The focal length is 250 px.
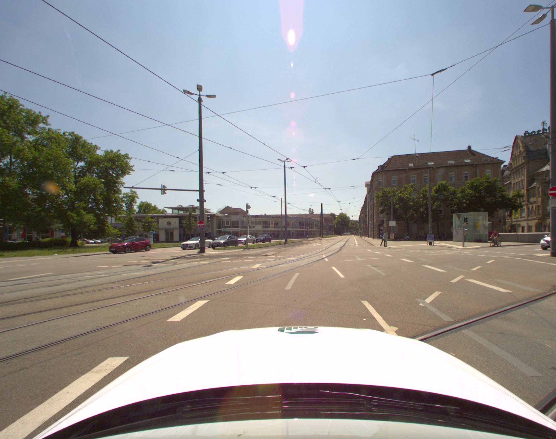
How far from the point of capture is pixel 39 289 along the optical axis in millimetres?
7813

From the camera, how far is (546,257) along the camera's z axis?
12589 mm

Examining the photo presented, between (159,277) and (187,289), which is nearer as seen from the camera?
(187,289)

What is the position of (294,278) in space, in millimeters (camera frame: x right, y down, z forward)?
(591, 1964, 8228)

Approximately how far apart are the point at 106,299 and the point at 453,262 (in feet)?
44.1

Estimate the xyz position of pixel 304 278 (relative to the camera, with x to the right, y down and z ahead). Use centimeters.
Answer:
(91, 195, 811)

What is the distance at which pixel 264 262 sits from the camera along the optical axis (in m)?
14.0

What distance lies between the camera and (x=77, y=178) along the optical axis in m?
39.6

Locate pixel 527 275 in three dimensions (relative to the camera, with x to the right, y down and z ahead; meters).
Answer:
(8.66, 1.90, 7.90)

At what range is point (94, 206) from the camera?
146ft

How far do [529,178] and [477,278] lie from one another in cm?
7671

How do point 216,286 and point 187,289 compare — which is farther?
point 216,286

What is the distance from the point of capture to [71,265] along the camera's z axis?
14.0 metres

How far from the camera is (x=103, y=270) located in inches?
462

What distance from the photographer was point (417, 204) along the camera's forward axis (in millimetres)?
44789

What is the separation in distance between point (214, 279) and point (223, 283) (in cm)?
113

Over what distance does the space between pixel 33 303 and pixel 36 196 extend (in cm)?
4199

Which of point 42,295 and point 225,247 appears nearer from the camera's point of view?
point 42,295

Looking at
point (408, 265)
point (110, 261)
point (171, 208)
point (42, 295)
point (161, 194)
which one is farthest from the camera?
point (171, 208)

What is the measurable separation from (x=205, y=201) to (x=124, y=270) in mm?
11054

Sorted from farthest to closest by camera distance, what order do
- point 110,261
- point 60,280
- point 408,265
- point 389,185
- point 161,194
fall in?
point 389,185 > point 161,194 > point 110,261 > point 408,265 > point 60,280

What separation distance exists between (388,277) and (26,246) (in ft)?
163

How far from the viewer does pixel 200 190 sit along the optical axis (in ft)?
71.6
